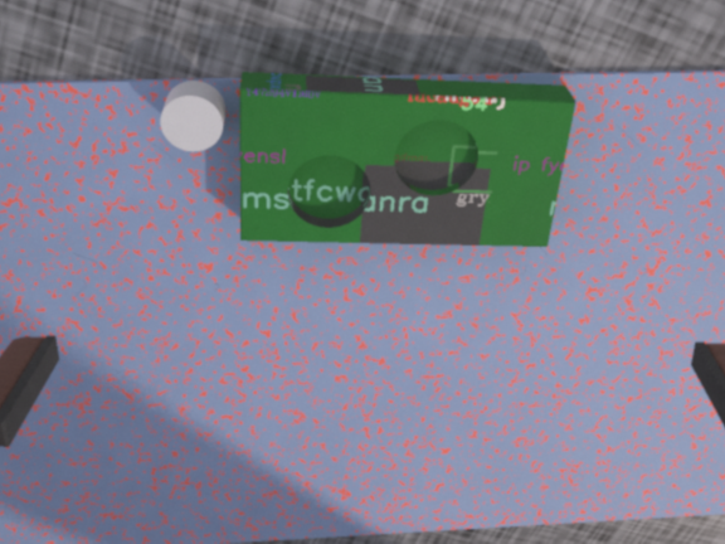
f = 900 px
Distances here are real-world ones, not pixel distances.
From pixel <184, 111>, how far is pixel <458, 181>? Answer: 9.5 cm
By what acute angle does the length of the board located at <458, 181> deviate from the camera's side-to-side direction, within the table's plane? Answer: 4°
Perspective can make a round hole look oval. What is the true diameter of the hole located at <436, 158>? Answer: 2.8 cm
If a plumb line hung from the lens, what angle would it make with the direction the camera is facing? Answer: 34°
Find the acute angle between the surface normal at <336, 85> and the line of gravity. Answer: 90°
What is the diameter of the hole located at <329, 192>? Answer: 2.8 cm
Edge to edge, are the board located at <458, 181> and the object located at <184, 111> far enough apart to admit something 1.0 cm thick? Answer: no
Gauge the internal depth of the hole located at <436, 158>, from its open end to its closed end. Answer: 0.4 cm
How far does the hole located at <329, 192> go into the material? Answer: 0.6 cm
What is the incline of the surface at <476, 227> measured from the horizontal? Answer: 0°
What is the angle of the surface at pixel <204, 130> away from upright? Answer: 90°
